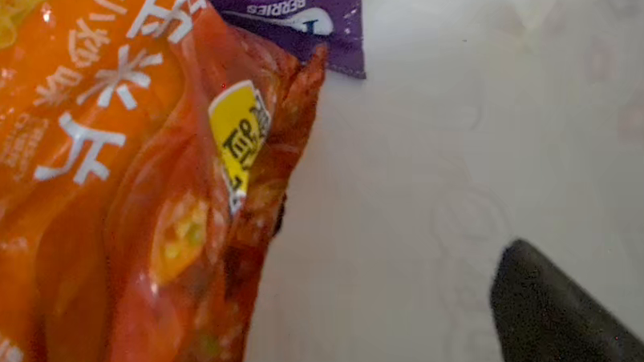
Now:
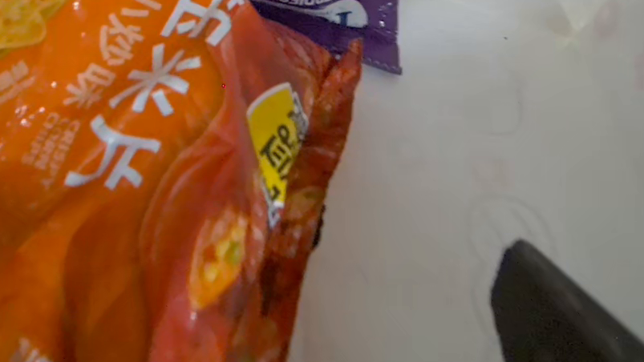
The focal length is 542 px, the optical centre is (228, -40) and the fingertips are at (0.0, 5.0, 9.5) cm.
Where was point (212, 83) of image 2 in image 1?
[172, 77]
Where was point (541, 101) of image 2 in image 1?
[499, 97]
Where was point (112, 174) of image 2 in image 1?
[80, 168]
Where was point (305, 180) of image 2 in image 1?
[269, 174]
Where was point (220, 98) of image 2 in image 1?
[180, 90]
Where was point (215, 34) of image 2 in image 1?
[176, 32]
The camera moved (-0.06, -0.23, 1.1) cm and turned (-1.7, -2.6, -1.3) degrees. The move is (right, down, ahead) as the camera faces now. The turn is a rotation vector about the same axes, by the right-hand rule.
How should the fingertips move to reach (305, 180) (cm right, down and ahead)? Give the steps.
Same point in image 1: (269, 174)
Lens distortion: small
With the camera's turn undone = (269, 174) rotated by (1.7, 2.6, 1.3) degrees = (289, 158)
Shift in y = 158 - 180 = -22 px
Pixels from centre = 158 - (-40) = 198 px
Depth = (focal length * move down - pixels from centre * move ahead) / shift = (542 * (-0.23) - 198 * 1.1) / (-22) = (-124.66 - 217.8) / (-22) = -342.46 / (-22) = 15.6 cm
Right of the camera ≈ 2.2 cm
Down from the camera ≈ 6.0 cm
Offset = (right, down, depth) - fingertips = (2.2, 6.0, 15.6) - (0.0, 5.0, 9.5) = (2.2, 1.0, 6.1) cm
Would the fingertips close on that exact spot? no
